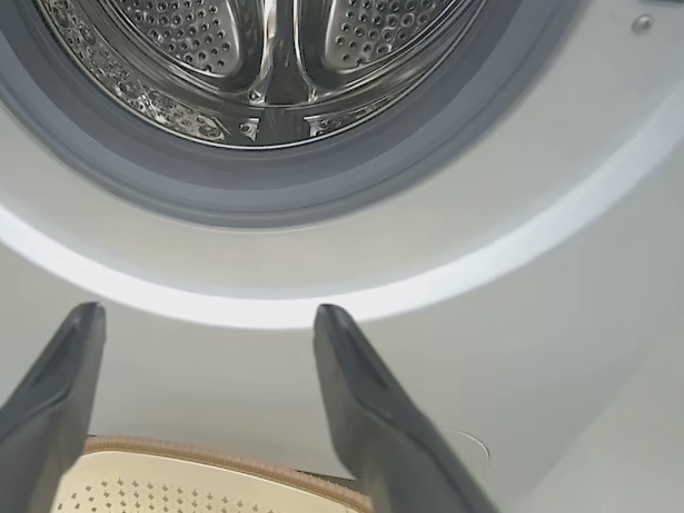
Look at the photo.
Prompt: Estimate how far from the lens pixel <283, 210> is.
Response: 34.9 centimeters

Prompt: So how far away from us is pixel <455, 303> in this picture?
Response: 37.4 centimeters

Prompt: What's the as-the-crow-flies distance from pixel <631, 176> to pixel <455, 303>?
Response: 11.7 centimeters

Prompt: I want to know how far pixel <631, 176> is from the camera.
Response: 31.7 centimeters

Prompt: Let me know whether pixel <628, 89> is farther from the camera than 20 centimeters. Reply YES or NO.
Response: YES

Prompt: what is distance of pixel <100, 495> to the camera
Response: 40.6 centimeters

